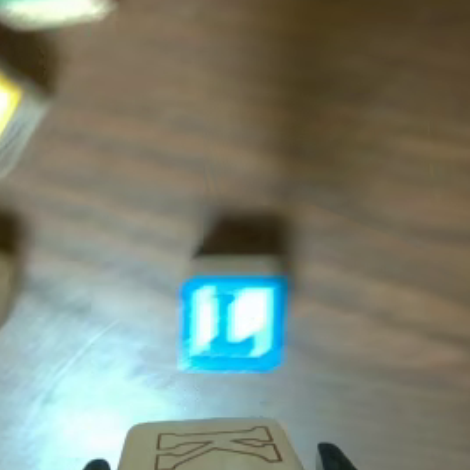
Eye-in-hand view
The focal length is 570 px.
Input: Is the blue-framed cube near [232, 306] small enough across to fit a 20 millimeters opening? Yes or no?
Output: no
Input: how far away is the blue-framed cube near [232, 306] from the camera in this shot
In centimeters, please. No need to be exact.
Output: 17 centimeters
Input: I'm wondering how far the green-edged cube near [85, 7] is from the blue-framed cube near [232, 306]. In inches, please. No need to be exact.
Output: 4 inches
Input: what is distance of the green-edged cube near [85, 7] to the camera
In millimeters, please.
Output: 171 millimeters
